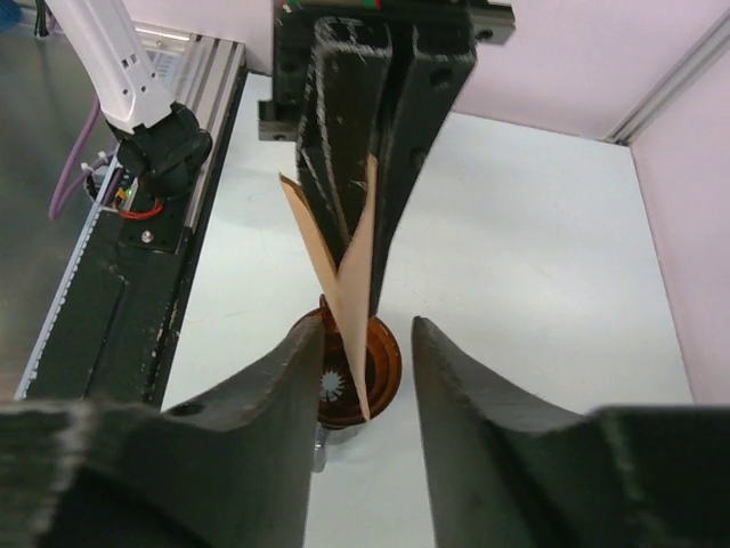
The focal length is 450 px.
Query: Determine whether the point at (x=139, y=163) or the point at (x=505, y=152) is closer to the camera.
Result: the point at (x=139, y=163)
Query: Range to the point at (x=382, y=403) in centimetres?
Result: approx. 37.3 cm
Query: Can you measure the point at (x=61, y=323) to the point at (x=505, y=152) in centimetres?
Result: approx. 69.4 cm
Query: Work out how far the point at (x=414, y=275) is from the camera's viewpoint. [centimetres]
Result: approx. 62.2 cm
Query: How far back from the lens is the point at (x=549, y=178) in centimetres?
Result: approx. 75.3 cm
